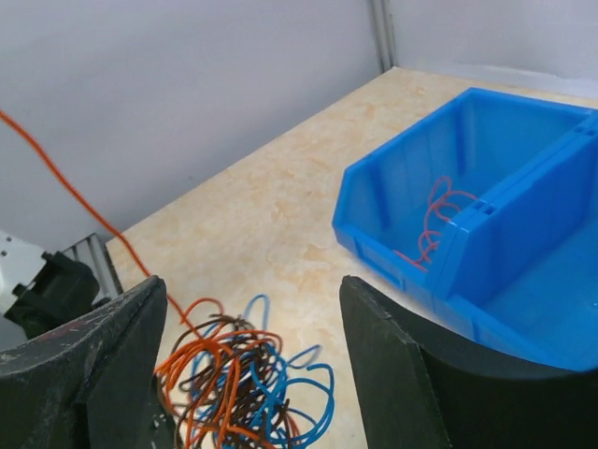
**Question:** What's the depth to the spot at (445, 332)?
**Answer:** 3.7 inches

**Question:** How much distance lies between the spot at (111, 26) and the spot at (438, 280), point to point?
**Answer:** 24.0 inches

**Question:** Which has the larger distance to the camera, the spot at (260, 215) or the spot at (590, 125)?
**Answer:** The spot at (260, 215)

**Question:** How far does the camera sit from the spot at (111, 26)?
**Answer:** 24.3 inches

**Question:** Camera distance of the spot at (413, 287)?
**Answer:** 15.7 inches

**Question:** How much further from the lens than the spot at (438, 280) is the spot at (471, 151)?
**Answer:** 6.9 inches

